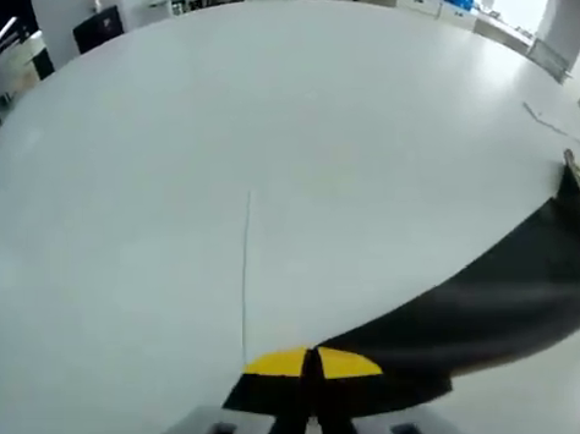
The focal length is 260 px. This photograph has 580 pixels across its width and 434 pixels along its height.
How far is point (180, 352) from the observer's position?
0.12 m

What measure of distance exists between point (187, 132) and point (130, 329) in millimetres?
172

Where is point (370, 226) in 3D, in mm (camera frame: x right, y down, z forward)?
(52, 6, 162)

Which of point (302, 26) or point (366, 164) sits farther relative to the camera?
point (302, 26)

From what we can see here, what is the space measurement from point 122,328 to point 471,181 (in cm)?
28.9

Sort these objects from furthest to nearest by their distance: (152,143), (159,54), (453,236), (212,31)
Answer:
(212,31) → (159,54) → (152,143) → (453,236)

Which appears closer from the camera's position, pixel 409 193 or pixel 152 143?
pixel 409 193

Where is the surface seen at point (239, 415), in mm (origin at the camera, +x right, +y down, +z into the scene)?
(-17, 59, 60)

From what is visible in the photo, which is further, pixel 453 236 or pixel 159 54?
pixel 159 54

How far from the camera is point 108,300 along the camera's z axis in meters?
0.14

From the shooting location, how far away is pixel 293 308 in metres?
0.14

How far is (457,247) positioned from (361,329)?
0.09 m

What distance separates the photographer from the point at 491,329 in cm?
11.7

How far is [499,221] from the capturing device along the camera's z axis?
16.1 cm

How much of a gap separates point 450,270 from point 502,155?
17.2 centimetres

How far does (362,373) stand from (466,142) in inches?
9.43

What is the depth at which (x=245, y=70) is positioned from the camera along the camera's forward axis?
27.9 centimetres

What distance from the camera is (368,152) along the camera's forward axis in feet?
0.65

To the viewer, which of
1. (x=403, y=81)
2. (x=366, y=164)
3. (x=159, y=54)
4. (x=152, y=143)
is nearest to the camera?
(x=366, y=164)

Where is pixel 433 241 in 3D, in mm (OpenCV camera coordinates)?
(96, 15, 154)

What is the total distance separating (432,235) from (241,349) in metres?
0.14

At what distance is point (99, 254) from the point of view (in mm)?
157

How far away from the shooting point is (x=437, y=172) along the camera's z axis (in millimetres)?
186
